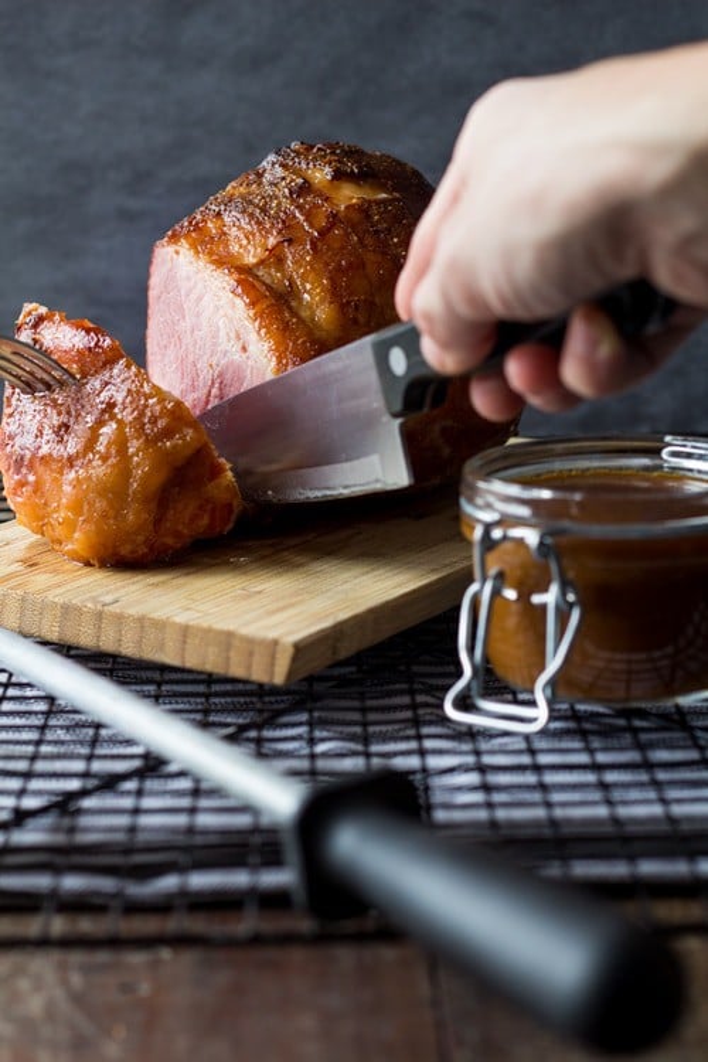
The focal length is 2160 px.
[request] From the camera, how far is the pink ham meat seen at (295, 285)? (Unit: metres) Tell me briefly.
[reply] 0.979m, roughly.
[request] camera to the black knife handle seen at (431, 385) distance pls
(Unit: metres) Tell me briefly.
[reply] 0.847m.
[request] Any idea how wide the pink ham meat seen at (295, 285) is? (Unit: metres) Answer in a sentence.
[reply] I'd say 0.142m.
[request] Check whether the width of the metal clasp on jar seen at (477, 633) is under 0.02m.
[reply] no
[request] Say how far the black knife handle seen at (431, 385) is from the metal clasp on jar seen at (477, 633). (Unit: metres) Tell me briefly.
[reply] About 0.106m.
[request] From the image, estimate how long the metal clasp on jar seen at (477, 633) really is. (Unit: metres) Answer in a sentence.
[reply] It's 0.075m long.
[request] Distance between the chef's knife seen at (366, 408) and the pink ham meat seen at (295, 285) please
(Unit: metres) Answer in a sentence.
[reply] That's roughly 0.119m.
